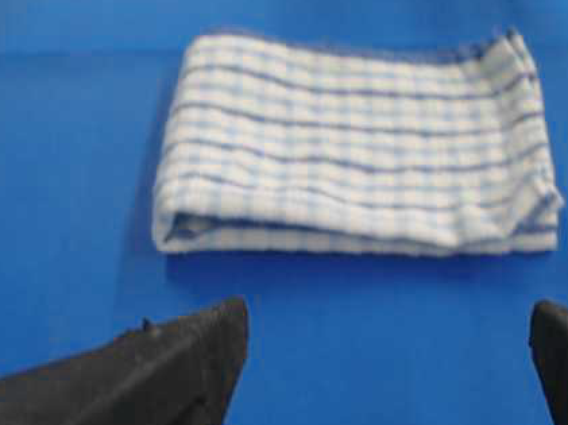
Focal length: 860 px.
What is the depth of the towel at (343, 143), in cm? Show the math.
Physical span ≈ 17.3 cm
Endpoints: (163, 144), (548, 142)
Span in the image = √((548 - 163)² + (144 - 142)²) = 385 px
Distance = focal length · physical span / span in the image = 860 · 17.3 / 385 = 38.6 cm
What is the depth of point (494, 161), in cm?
40.0
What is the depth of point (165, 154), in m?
0.374
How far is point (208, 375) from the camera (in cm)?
14.3
